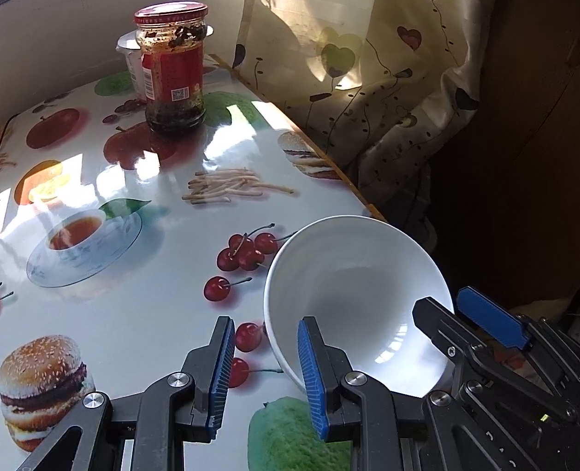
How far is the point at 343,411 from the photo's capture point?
0.215 feet

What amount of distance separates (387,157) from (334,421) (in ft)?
1.40

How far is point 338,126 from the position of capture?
409 millimetres

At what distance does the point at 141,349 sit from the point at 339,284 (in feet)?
0.42

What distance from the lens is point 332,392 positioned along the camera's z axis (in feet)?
0.23

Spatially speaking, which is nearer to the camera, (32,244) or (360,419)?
(360,419)

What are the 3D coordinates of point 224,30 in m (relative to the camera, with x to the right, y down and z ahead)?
(-0.104, -0.362, 0.392)

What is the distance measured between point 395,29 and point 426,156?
231mm

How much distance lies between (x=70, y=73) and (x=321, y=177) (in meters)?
0.43

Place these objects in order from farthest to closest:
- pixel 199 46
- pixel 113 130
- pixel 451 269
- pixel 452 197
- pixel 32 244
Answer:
pixel 451 269 → pixel 452 197 → pixel 113 130 → pixel 199 46 → pixel 32 244

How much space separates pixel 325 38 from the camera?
1.050 ft

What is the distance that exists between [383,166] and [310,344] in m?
0.40

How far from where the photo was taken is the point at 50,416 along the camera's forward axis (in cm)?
10.4

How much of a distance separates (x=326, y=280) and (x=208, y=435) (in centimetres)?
10.6

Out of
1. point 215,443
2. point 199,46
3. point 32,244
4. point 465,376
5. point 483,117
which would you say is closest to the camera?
point 465,376

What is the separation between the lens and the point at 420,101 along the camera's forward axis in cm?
40.8

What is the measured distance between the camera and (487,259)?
0.72 m

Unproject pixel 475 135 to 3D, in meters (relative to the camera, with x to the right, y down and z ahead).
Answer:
(0.507, -0.276, 0.618)

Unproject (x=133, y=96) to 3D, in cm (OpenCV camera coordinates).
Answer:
(-20.1, -18.9, 30.0)

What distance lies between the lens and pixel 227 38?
1.316 feet

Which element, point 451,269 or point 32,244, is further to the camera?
point 451,269

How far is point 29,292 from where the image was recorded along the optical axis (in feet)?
0.47
